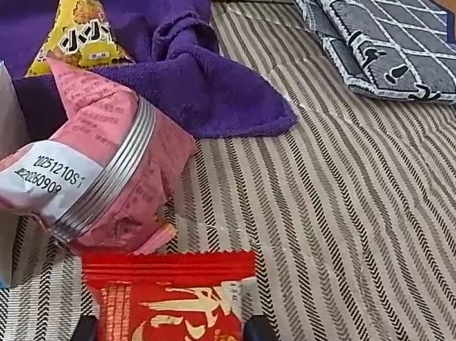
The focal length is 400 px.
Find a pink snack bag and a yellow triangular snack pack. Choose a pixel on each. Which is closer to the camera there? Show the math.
Pink snack bag: pixel (99, 181), depth ≈ 11.8 cm
Yellow triangular snack pack: pixel (81, 38), depth ≈ 21.1 cm
Comparison: 11.8 < 21.1
Closer: pink snack bag
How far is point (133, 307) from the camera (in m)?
0.110
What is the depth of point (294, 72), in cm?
24.3
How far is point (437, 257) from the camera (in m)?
0.145
